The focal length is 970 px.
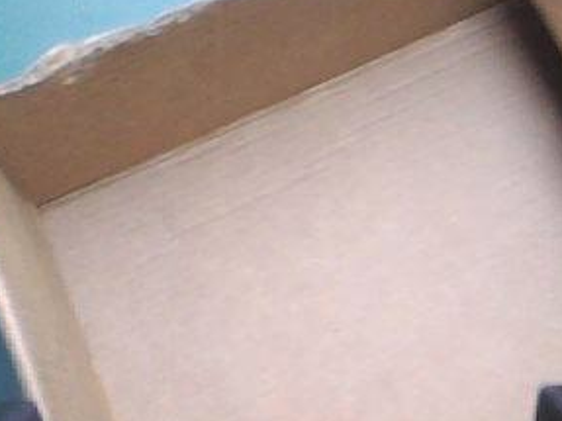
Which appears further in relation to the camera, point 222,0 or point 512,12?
point 512,12

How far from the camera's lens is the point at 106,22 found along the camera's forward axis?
1.240 ft

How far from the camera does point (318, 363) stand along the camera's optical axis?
0.347 m

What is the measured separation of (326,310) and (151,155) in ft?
0.284

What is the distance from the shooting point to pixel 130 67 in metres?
0.273

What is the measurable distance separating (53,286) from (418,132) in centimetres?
15.2

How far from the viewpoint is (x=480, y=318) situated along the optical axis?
357mm

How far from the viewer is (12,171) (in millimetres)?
309

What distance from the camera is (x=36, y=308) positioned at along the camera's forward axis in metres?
0.267

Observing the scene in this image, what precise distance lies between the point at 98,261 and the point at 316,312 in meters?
0.081

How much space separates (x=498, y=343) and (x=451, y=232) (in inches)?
1.76

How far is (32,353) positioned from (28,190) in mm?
112

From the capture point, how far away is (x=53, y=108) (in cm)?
27.6

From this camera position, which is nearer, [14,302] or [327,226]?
[14,302]

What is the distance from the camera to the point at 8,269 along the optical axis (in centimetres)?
25.0

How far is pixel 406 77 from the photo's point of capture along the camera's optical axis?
0.383 meters

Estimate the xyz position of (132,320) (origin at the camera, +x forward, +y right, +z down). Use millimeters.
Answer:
(345, -53, 39)

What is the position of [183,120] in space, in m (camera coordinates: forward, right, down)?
(0.339, -0.034, -0.032)

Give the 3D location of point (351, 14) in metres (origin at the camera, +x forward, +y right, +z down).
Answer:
(0.320, 0.023, -0.065)

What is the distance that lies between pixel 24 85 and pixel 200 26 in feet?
0.167

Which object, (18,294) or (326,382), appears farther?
(326,382)
